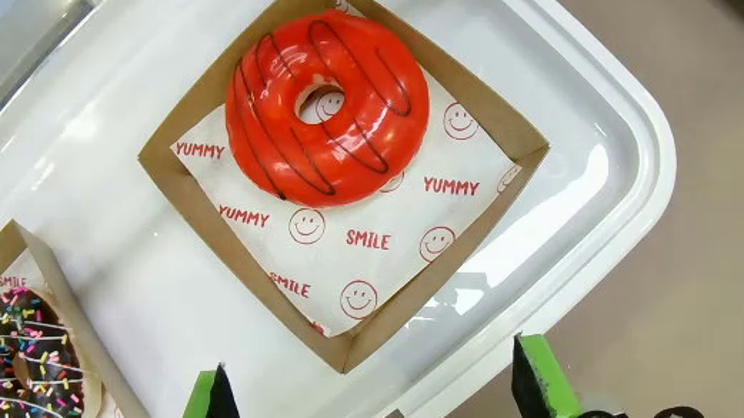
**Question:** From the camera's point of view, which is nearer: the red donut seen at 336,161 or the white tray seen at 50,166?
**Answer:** The red donut.

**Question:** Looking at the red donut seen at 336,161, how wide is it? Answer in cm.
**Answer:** About 8.9cm.

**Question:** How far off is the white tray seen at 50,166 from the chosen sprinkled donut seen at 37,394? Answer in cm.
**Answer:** About 13.3cm.

